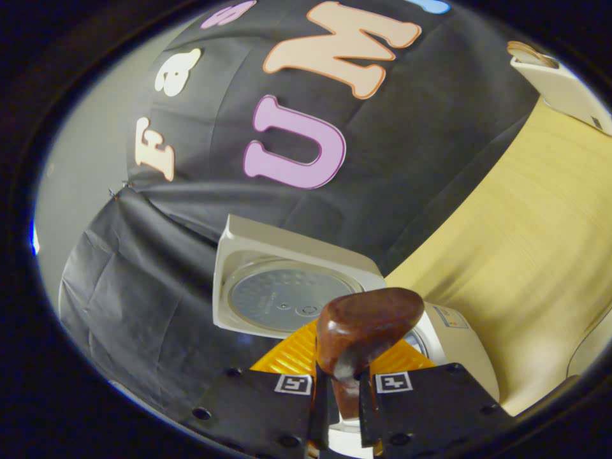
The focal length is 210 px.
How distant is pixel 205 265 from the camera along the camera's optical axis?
2.402ft

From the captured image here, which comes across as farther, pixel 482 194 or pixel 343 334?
pixel 482 194

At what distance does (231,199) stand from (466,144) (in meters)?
0.760

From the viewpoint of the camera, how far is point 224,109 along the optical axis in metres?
0.491

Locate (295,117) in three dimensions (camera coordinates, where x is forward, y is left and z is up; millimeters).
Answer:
(479, 42, 342)

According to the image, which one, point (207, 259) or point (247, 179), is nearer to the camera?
point (247, 179)

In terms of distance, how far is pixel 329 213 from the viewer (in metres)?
0.648

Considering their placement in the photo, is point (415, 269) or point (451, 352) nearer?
point (451, 352)

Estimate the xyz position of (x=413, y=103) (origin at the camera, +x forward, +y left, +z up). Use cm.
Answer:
(37.1, -25.1, 37.0)

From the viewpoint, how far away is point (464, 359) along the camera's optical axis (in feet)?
0.446

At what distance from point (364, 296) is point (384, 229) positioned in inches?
24.22

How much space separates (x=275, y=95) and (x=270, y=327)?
1.983ft

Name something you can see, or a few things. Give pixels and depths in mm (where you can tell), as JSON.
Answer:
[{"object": "cooker lid", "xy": [281, 294], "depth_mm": 255}, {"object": "white toaster", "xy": [565, 90]}, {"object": "wooden table", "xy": [539, 242]}]

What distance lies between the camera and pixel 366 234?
0.658 m

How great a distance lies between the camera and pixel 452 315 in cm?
22.1

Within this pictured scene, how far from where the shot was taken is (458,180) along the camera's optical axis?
1.537 ft

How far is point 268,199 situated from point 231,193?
13.9 centimetres

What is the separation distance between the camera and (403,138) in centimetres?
44.4
